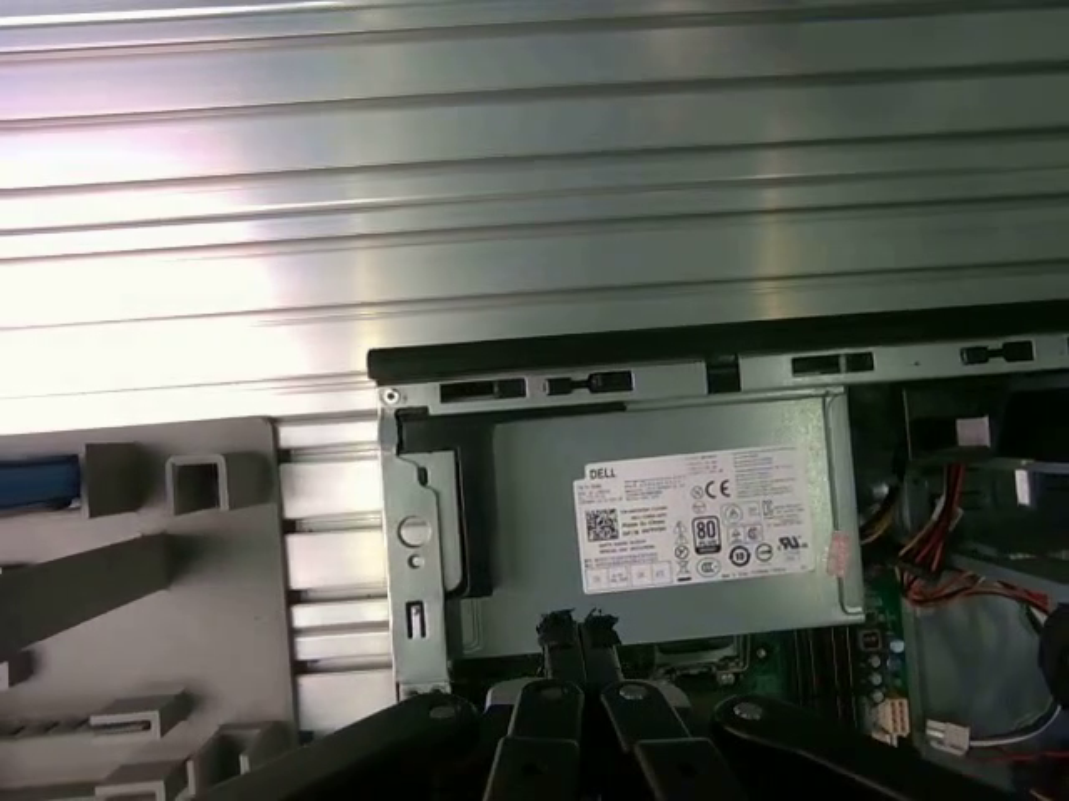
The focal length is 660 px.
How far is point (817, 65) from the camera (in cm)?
38.5
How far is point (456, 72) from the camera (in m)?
0.380
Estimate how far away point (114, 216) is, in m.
0.374
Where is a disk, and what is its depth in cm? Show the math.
Position in the image: (35, 481)
Opposite edges: (38, 458), (42, 512)
Span in pixels = √((42 - 38)² + (512 - 458)²) = 54 px
Real span ≈ 2.6 cm
Depth = focal length · real span / span in pixels = 660 · 2.6 / 54 = 31.8 cm
